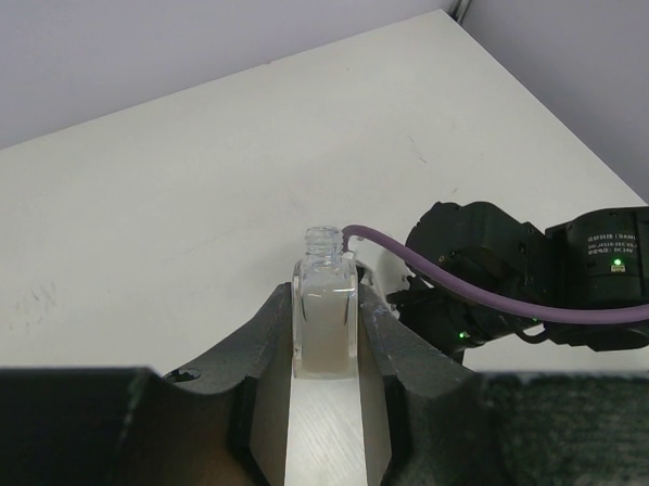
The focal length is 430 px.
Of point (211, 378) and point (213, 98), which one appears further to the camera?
point (213, 98)

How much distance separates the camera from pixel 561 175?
0.68 meters

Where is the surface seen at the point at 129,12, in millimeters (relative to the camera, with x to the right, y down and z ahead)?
(-239, -283, 523)

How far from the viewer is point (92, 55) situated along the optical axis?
0.54 m

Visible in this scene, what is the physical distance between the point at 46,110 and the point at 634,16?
856 mm

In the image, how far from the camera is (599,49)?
69.2cm

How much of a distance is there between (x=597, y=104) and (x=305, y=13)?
526mm

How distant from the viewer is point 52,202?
21.19 inches

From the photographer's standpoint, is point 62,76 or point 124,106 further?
point 124,106

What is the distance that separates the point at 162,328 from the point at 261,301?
115 mm

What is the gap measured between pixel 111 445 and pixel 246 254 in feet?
1.70

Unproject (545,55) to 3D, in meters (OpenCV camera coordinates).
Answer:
(0.407, -0.344, 0.770)

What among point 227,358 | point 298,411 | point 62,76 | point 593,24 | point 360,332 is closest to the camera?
point 227,358

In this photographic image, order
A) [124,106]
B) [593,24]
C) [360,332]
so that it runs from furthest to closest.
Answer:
1. [593,24]
2. [124,106]
3. [360,332]

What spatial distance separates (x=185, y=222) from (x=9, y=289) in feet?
0.67

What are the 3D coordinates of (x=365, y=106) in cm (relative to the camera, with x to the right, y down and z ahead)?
(6.6, -22.1, 69.1)

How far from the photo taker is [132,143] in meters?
0.59

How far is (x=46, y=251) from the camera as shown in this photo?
0.51m

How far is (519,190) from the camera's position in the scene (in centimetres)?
65.5

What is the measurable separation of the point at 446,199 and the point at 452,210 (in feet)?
1.17

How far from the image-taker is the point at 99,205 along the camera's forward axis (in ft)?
1.79

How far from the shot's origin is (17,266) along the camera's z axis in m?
0.49

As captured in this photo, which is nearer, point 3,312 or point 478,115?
point 3,312
